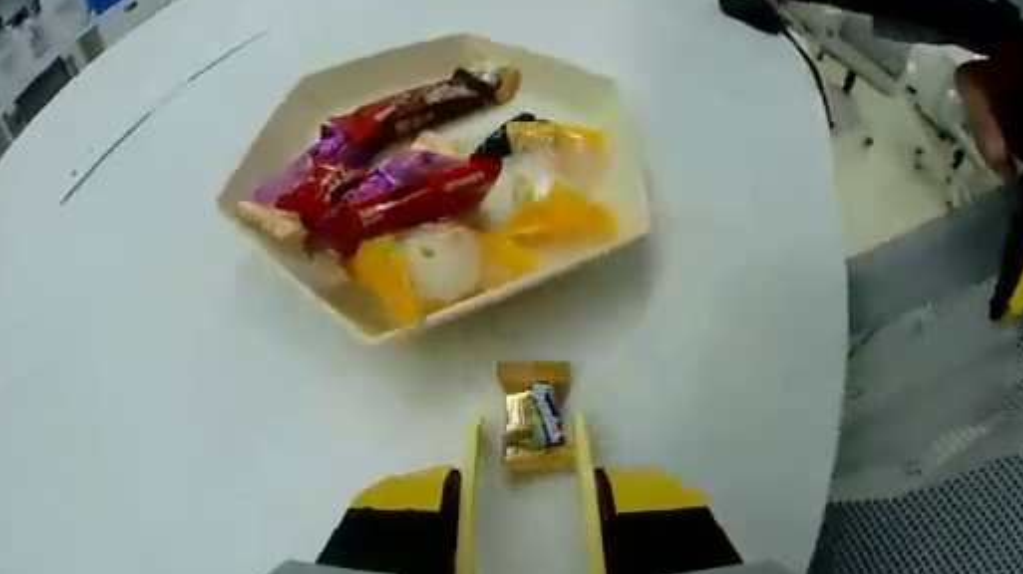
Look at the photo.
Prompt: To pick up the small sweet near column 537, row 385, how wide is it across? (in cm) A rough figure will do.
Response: 2

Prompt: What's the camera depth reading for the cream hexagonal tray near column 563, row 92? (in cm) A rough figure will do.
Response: 24

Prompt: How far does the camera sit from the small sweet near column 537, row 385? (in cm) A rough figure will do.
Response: 15

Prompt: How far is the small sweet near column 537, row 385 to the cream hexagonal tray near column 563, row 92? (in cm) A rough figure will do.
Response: 18

